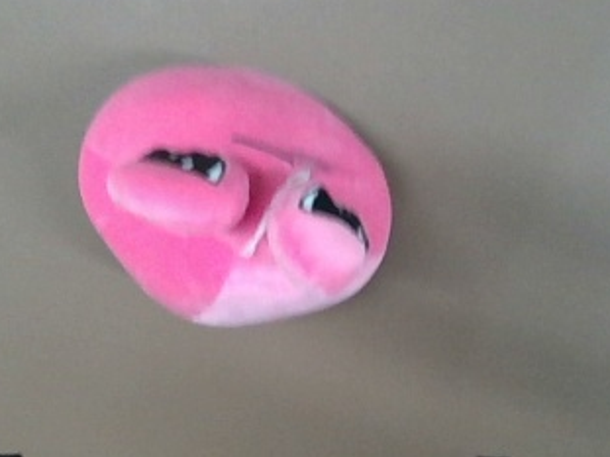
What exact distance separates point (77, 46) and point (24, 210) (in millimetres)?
119

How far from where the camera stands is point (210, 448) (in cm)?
56.1

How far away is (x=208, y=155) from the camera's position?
0.35 metres

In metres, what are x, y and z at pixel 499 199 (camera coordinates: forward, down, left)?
(0.510, -0.020, -0.130)

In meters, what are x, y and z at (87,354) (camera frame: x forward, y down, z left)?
(0.546, 0.090, 0.157)

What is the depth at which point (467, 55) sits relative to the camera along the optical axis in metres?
0.49

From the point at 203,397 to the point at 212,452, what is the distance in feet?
0.15

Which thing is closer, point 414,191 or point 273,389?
point 414,191

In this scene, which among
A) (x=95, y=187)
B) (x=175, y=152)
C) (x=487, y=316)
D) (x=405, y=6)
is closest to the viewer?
(x=175, y=152)

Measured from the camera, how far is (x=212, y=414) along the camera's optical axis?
0.56m

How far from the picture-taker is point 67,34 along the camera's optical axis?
49.1 cm

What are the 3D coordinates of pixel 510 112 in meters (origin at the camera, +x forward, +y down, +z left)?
(0.496, -0.076, -0.134)

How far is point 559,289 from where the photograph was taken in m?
0.52

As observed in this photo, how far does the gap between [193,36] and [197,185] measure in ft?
0.65

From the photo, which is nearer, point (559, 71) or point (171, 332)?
point (559, 71)

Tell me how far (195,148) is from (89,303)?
0.690ft

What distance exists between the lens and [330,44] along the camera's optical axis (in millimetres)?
488

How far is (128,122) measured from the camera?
1.334 feet

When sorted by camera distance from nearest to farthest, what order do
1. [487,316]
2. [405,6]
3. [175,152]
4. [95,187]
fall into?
1. [175,152]
2. [95,187]
3. [405,6]
4. [487,316]

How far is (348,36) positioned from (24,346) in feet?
1.04

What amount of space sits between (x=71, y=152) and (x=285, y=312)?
19.6 cm

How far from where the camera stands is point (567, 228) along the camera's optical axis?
0.51 meters
